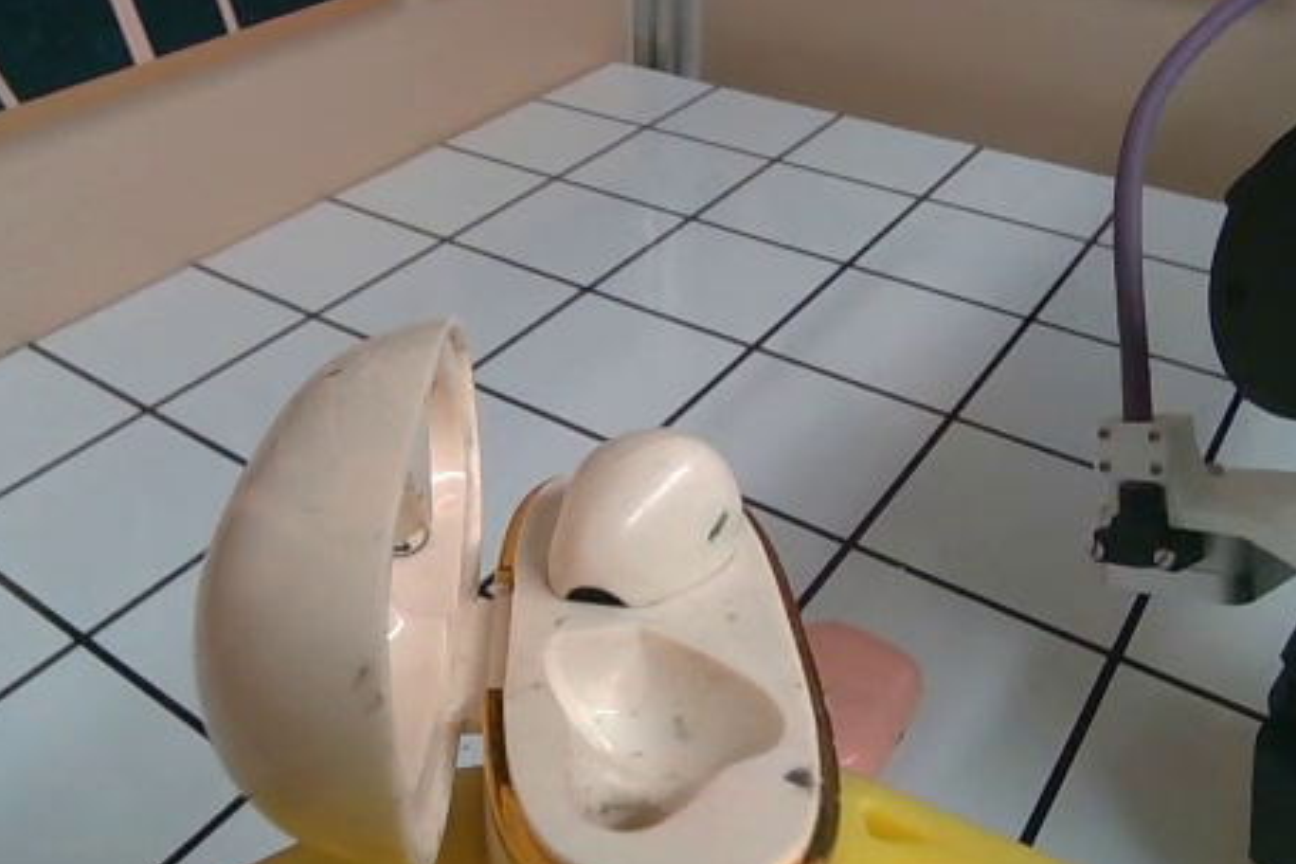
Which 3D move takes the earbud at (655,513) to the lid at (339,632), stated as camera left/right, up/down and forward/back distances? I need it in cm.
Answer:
1.7 cm to the left, 0.4 cm down, 2.8 cm back
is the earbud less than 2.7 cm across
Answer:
yes
